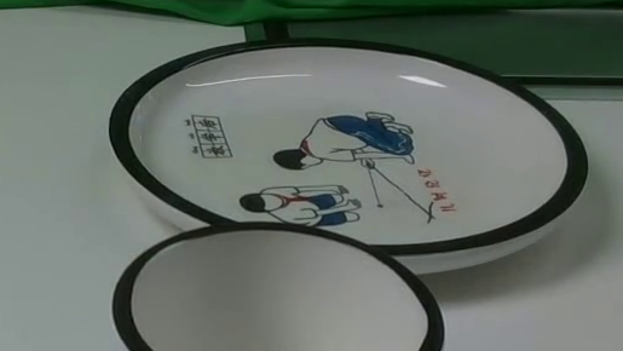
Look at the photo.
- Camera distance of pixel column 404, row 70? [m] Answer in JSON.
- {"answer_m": 0.535}
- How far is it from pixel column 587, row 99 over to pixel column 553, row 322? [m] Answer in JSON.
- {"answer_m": 0.194}
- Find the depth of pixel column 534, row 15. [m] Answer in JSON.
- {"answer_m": 0.658}
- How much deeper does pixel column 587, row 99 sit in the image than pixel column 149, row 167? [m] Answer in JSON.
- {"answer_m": 0.118}
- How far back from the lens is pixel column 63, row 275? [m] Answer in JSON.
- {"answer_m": 0.396}
